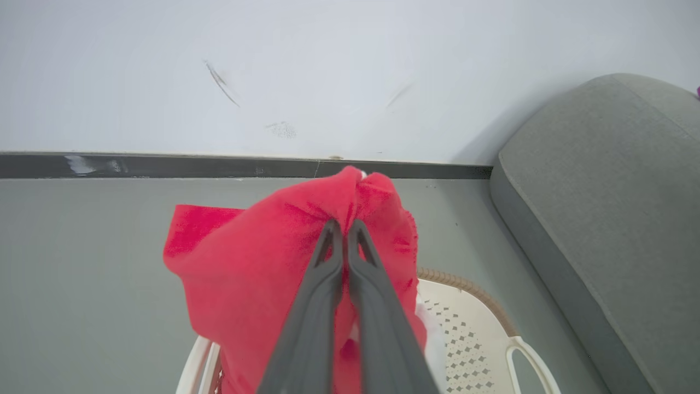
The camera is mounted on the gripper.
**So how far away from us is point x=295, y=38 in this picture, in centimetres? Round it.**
approx. 31 cm

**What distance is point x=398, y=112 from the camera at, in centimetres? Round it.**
approx. 44 cm

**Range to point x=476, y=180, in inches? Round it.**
approx. 26 in

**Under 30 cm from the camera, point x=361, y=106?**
no

